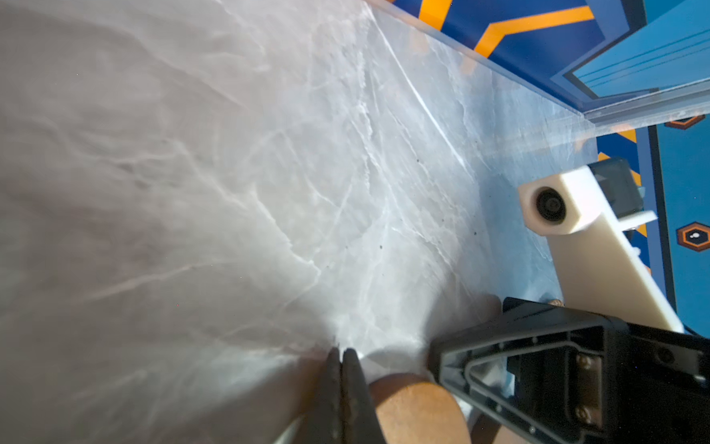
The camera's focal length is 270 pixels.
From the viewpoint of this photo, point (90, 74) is 5.8 centimetres away.
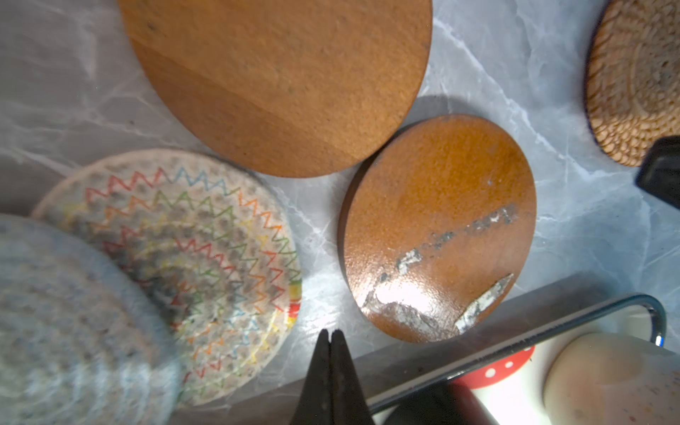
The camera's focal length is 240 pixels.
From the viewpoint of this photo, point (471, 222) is 12.1 centimetres away.
